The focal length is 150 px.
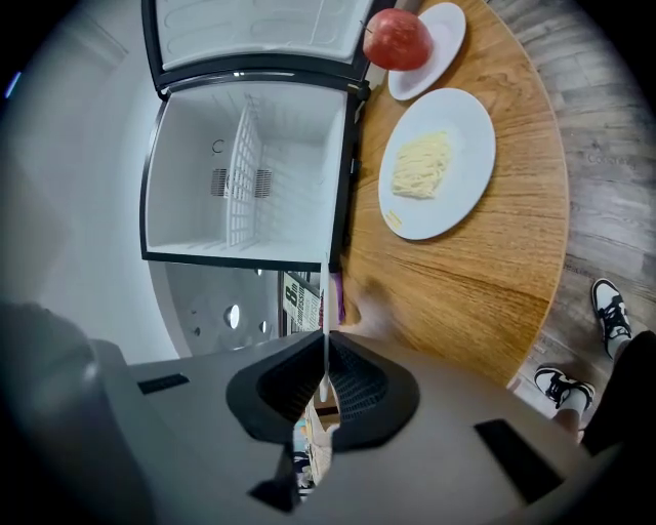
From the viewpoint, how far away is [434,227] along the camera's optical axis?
0.367ft

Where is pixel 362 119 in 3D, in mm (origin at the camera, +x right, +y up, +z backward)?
(80, 322, -285)

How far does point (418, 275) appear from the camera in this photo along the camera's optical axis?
140 mm

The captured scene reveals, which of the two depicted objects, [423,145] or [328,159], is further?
[328,159]

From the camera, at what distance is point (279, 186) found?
45.1 centimetres

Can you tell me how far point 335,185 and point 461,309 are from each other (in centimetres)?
27.9

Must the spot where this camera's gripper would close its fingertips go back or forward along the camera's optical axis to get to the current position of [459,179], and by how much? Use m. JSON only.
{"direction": "back", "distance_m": 0.020}

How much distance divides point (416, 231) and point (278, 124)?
47.6 centimetres

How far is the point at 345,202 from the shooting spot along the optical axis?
29.6 cm

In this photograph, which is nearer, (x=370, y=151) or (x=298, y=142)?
(x=370, y=151)

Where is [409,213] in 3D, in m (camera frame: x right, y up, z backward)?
(0.084, 0.046, -0.146)

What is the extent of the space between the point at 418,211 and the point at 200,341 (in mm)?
4515

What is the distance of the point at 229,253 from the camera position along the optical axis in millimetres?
274

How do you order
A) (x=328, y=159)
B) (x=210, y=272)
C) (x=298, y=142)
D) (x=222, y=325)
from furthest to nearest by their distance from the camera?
(x=222, y=325) → (x=210, y=272) → (x=298, y=142) → (x=328, y=159)

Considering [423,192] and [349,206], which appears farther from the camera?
[349,206]

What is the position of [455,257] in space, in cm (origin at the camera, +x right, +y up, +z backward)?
(9.9, 0.0, -10.1)

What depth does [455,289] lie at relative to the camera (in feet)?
0.322

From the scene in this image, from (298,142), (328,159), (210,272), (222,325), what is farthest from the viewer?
(222,325)

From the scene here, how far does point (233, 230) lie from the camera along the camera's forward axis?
1.047 ft

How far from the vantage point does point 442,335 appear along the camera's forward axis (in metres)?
0.103

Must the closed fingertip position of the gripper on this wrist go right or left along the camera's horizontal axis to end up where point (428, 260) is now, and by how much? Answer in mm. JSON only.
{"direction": "right", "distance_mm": 100}

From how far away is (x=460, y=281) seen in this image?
0.309 feet

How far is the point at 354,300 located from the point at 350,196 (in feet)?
0.790

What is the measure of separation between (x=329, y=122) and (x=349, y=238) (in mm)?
318

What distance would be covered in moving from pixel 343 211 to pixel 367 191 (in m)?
0.061

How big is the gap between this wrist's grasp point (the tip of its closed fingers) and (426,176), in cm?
15.7

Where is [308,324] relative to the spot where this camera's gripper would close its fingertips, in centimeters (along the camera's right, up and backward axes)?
(-5.8, -16.6, -38.0)
